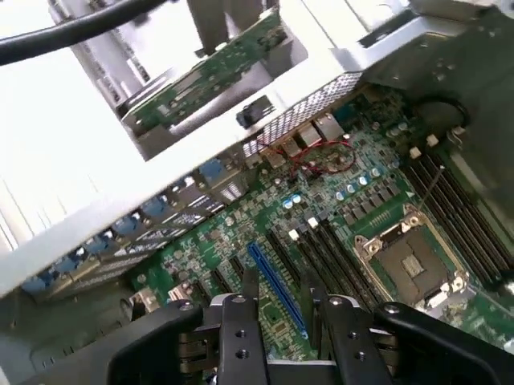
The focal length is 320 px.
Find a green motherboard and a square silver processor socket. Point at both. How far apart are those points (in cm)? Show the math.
Green motherboard: pixel (338, 216), depth ~ 29.9 cm
Square silver processor socket: pixel (411, 260), depth ~ 29.2 cm
Offset in the image plane ~ 7.8 cm
Depth offset = 29.9 - 29.2 = 0.7 cm
Total distance = sqrt(offset in the image plane**2 + depth offset**2) = sqrt(7.8**2 + 0.7**2) = 7.8 cm
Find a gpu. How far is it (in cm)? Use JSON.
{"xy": [210, 71], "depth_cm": 26.8}
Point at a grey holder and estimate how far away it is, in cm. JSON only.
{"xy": [157, 141], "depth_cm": 30.9}
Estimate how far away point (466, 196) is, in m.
0.297
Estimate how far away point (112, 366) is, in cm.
7.3
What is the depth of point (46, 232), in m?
0.154
